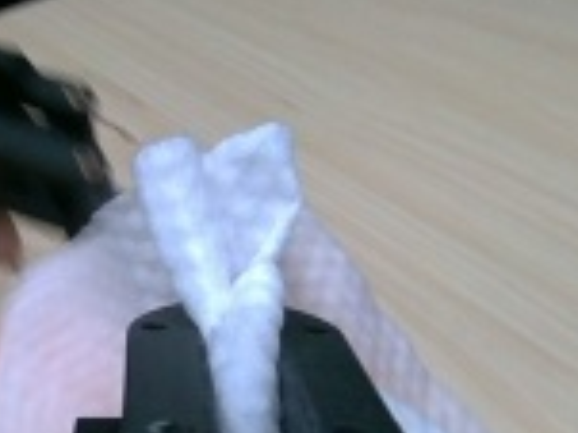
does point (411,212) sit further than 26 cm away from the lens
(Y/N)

Y

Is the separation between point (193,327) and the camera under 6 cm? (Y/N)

N

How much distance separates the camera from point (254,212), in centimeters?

14.3 cm or so.

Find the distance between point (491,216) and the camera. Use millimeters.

It's 374 mm away.

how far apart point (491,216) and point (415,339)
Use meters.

Roughly 0.087 m.

